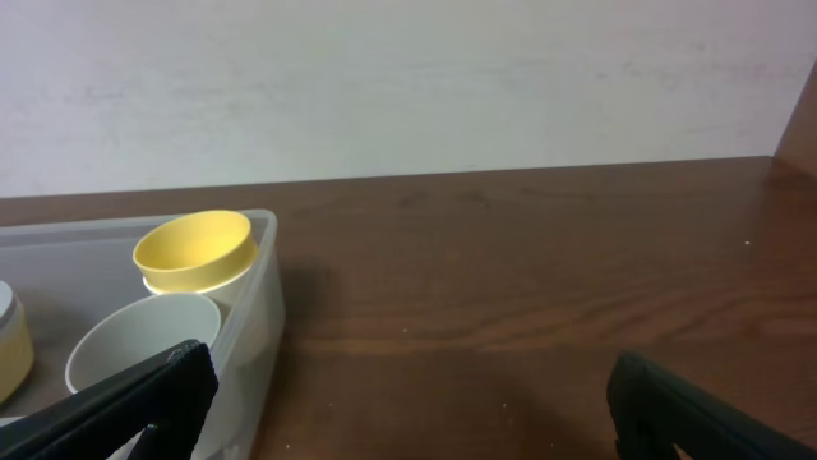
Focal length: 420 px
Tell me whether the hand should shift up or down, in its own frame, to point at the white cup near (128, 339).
In the gripper's own frame, the vertical direction toward the white cup near (128, 339) is down.
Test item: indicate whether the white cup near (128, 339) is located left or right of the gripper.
The lateral correction needed for the white cup near (128, 339) is to the left.
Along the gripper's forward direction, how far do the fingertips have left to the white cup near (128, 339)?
Ignoring sideways offset, the white cup near (128, 339) is ahead of the fingertips along the approach axis by 0.122 m.
